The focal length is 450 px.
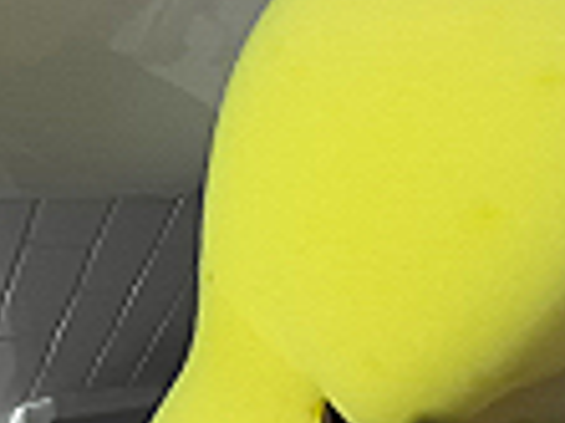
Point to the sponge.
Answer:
(445, 186)

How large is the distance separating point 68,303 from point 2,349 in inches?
4.13

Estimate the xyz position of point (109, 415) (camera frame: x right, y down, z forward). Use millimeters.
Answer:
(-298, 352, 767)

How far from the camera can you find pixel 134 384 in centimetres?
81.3

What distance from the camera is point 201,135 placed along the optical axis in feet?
0.953

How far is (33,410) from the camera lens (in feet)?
2.278

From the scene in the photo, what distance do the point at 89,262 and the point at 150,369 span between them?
0.316 m

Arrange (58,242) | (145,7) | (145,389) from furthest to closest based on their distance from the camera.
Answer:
(145,389), (58,242), (145,7)

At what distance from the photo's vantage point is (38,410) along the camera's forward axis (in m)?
0.697

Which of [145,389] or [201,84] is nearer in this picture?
[201,84]

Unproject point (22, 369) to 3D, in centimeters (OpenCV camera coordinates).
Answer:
(-37.4, 22.8, 64.3)

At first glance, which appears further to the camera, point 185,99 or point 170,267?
point 170,267

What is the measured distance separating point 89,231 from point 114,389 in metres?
0.385

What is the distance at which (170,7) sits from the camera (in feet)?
0.745

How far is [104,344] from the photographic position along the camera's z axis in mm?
699

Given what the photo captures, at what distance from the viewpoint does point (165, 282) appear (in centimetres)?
67.8

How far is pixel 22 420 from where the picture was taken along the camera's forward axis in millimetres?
682

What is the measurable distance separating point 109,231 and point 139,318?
0.651 ft
